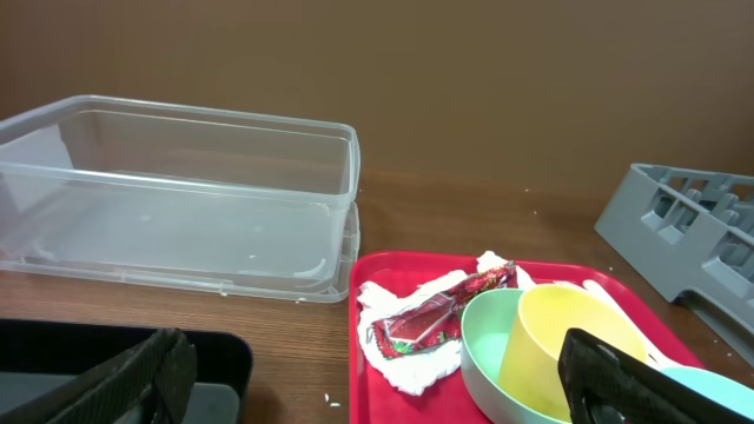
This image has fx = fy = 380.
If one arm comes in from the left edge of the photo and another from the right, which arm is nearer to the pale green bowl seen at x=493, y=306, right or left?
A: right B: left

A

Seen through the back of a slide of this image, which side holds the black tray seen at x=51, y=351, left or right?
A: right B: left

A

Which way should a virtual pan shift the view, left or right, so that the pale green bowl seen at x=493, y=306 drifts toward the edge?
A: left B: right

A

